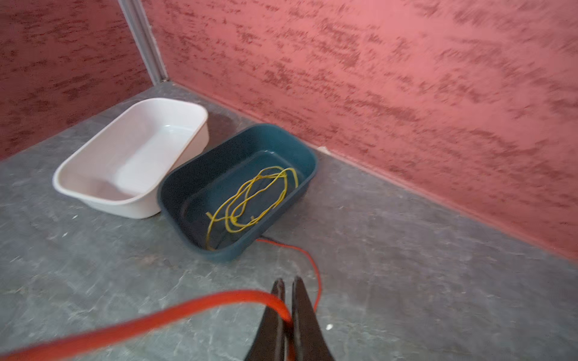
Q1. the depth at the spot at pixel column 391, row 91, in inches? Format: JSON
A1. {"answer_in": 13.3}

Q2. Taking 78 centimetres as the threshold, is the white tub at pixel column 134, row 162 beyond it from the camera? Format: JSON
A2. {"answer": false}

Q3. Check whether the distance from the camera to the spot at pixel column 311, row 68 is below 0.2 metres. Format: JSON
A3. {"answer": false}

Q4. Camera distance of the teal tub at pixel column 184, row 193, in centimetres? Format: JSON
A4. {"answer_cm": 34.9}

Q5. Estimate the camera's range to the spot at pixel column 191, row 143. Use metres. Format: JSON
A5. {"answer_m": 0.372}

